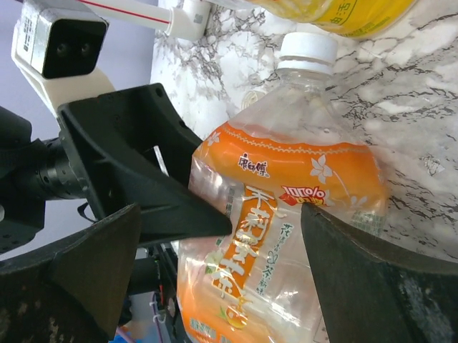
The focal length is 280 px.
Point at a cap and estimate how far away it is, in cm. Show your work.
Pixel: (309, 51)
Endpoints: (281, 48), (335, 55)
Size in pixels = sqrt((335 - 281)^2 + (55 - 48)^2) = 54 px
Physical size ≈ 2.8 cm
Depth = focal length * physical size / size in pixels = 280 * 2.8 / 54 = 14.5 cm
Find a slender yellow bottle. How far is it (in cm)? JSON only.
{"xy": [348, 18], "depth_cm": 14.1}
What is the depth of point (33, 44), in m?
0.167
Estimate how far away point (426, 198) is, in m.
0.138
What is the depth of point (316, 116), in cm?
14.5
